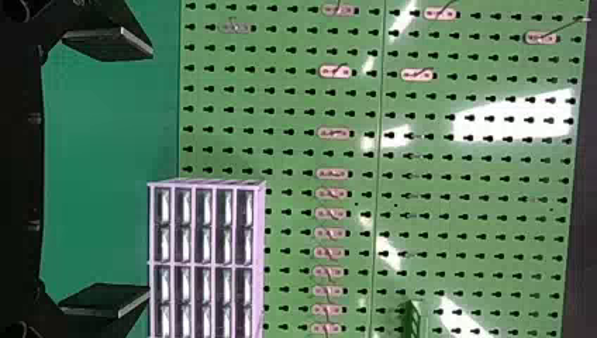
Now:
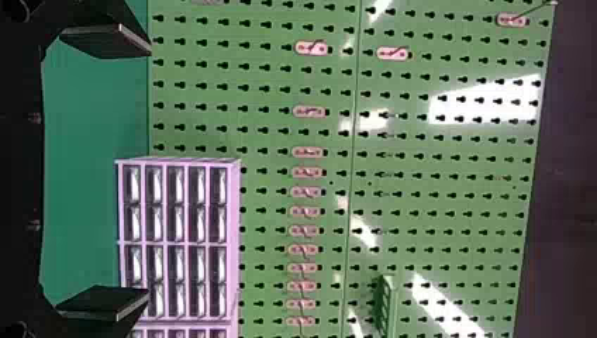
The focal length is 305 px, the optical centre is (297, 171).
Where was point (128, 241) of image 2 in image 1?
[158, 262]
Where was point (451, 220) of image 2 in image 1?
[482, 243]
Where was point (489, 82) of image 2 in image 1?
[519, 101]
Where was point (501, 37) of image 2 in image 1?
[530, 55]
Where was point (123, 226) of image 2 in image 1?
[153, 246]
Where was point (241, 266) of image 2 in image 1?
[266, 288]
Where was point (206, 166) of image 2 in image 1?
[233, 189]
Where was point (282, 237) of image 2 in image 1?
[306, 259]
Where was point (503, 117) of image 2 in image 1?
[535, 136]
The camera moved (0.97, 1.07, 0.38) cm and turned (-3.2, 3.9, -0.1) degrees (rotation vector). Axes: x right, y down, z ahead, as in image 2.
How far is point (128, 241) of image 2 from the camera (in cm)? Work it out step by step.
Same point in image 1: (158, 262)
Lens distortion: small
Corrected for the turn = (158, 262) rotated by (3.2, -3.9, 0.1) degrees = (134, 246)
Shift in x = 134 - 128 = 6 px, too small to triangulate
Estimated depth ≈ 60.0 cm
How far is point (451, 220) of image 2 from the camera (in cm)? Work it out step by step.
Same point in image 1: (482, 243)
Lens distortion: small
Corrected for the turn = (482, 243) rotated by (3.2, -3.9, 0.1) degrees = (453, 223)
Shift in y = 223 - 220 = 3 px, too small to triangulate
Estimated depth ≈ 80.5 cm
